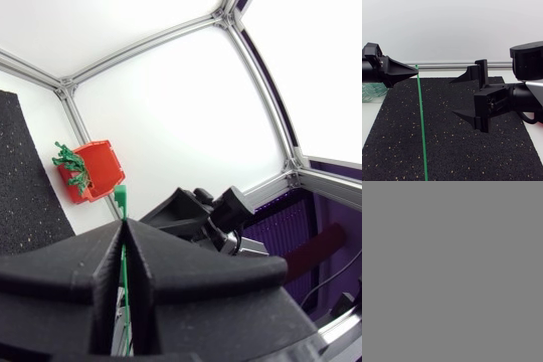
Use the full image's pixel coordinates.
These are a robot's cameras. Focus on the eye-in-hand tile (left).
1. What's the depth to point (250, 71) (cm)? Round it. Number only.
84
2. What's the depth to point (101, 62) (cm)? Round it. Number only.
76
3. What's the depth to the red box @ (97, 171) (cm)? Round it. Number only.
74
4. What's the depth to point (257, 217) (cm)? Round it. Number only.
279
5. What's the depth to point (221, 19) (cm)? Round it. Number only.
77
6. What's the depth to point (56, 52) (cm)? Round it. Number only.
55
